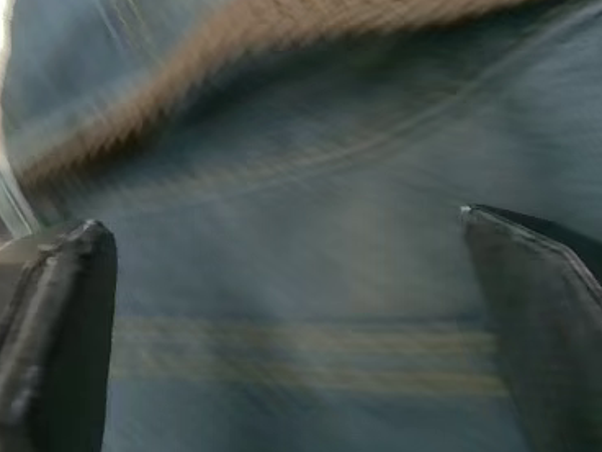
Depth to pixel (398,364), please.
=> I'd say 114 millimeters.
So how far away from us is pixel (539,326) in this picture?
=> Pixel (539,326) sits about 83 millimeters away.
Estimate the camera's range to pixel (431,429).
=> Approximately 106 millimeters.
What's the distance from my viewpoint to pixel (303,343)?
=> The camera is 128 millimeters from pixel (303,343).
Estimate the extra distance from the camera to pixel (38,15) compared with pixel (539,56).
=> My estimate is 145 millimeters.
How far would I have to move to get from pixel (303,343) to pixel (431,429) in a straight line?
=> ~31 millimeters
